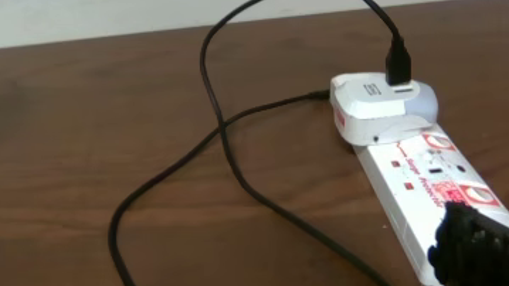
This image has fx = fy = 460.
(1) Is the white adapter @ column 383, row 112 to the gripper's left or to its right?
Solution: Right
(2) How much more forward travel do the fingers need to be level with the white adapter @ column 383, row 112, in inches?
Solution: 8.4 in
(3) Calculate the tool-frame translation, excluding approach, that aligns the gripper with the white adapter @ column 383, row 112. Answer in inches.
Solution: Right 5.1 in, down 3.0 in
